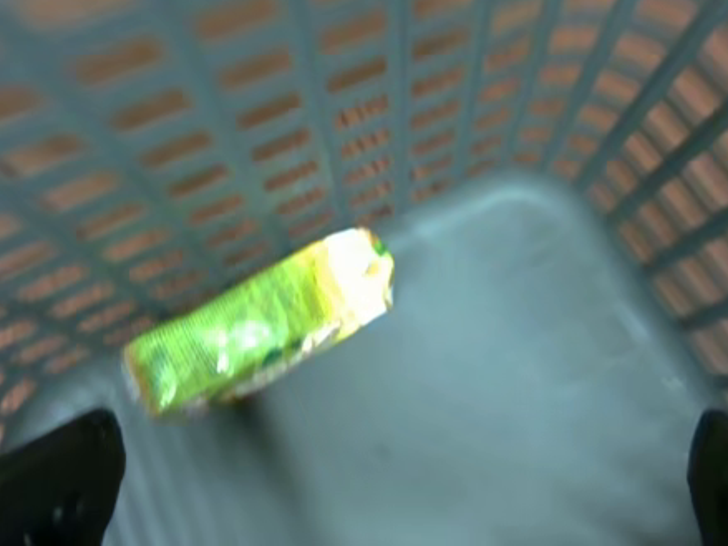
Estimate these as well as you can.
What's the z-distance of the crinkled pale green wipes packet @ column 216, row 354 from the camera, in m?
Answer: 0.251 meters.
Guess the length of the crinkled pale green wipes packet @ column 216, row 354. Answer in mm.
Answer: 137 millimeters.
